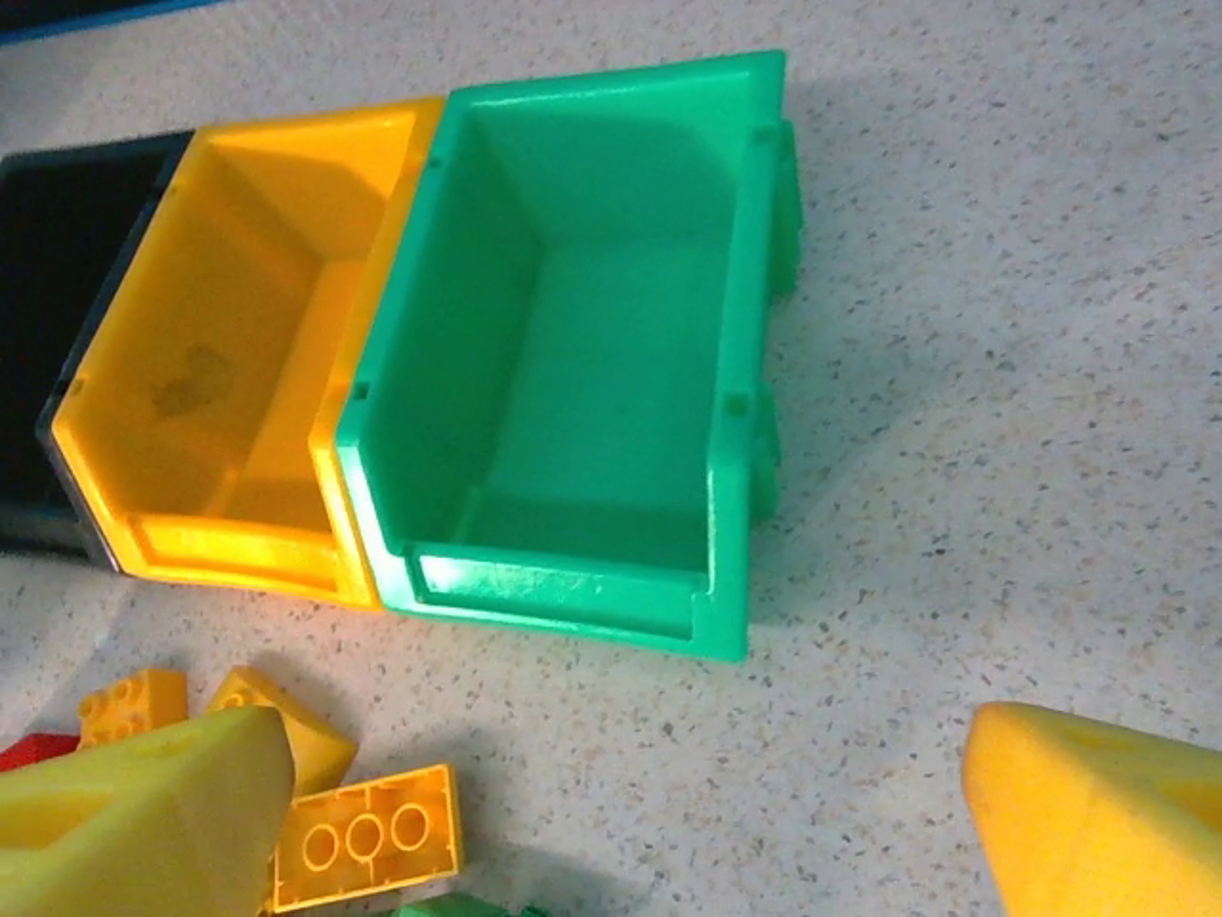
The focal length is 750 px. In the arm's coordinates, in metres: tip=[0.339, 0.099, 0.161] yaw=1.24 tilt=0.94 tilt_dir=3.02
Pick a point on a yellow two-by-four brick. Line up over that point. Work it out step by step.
Yellow two-by-four brick: pixel (363, 831)
Spot straight below the gripper: (765, 792)
Offset right in the picture ≈ -0.125 m
Offset up in the picture ≈ -0.010 m
Picture right, in the arm's axes = (cos(yaw), sin(yaw)) = (cos(1.24), sin(1.24)) = (0.325, 0.946)
Picture up, in the arm's axes = (-sin(yaw), cos(yaw)) = (-0.946, 0.325)
Move = offset right * picture right + offset up * picture up = -0.125 * (0.325, 0.946) + (-0.010) * (-0.946, 0.325) = (-0.031, -0.121) m
Goal = tip + move = (0.339, 0.099) + (-0.031, -0.121) = (0.308, -0.022) m
Length of the move = sqrt((-0.031)^2 + (-0.121)^2) = 0.125 m
Lined up to begin with (within 0.02 m)? 0.125 >= 0.02, so no
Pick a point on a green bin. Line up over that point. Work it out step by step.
Green bin: pixel (554, 589)
Spot straight below the gripper: (765, 792)
Offset right in the picture ≈ -0.053 m
Offset up in the picture ≈ 0.056 m
Picture right, in the arm's axes = (cos(yaw), sin(yaw)) = (cos(1.24), sin(1.24)) = (0.325, 0.946)
Picture up, in the arm's axes = (-sin(yaw), cos(yaw)) = (-0.946, 0.325)
Move = offset right * picture right + offset up * picture up = -0.053 * (0.325, 0.946) + 0.056 * (-0.946, 0.325) = (-0.070, -0.032) m
Goal = tip + move = (0.339, 0.099) + (-0.070, -0.032) = (0.269, 0.067) m
Length of the move = sqrt((-0.070)^2 + (-0.032)^2) = 0.077 m
Lined up to begin with (within 0.02 m)? 0.077 >= 0.02, so no
